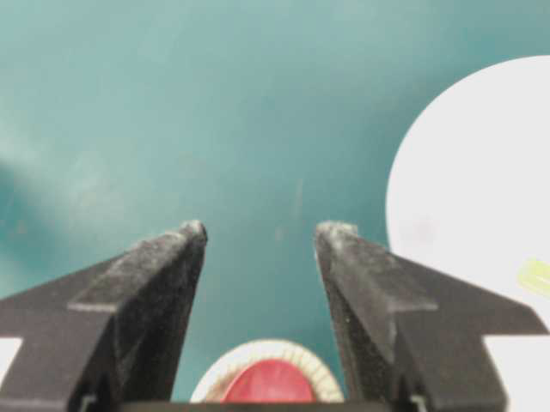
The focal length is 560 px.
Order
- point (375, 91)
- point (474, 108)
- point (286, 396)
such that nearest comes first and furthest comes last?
1. point (286, 396)
2. point (474, 108)
3. point (375, 91)

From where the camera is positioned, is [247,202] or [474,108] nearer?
[474,108]

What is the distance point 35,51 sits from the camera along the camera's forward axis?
31.3 centimetres

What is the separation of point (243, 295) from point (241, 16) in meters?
0.168

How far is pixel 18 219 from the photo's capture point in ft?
0.894

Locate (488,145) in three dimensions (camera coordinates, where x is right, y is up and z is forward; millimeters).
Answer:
(100, 32, 257)

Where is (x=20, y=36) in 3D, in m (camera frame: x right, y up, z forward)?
(-0.143, 0.101, 0.317)

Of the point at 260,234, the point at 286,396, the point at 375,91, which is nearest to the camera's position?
the point at 286,396

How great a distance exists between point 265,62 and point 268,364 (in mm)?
174

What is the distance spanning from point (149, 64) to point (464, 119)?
0.172 meters

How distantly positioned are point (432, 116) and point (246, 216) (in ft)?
0.332

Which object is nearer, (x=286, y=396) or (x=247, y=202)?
(x=286, y=396)

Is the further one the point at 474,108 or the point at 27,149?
the point at 27,149

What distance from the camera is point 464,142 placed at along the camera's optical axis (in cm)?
24.8

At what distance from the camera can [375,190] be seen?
0.279m

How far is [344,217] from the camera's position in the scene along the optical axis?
0.895 feet

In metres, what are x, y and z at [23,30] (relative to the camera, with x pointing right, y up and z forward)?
(-0.142, 0.105, 0.319)

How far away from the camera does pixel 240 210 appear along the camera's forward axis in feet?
0.899

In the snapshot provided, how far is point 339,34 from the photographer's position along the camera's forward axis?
1.052 feet

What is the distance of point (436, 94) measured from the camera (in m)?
0.304

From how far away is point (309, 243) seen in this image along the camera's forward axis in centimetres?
26.7

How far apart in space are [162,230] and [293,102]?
0.323 ft
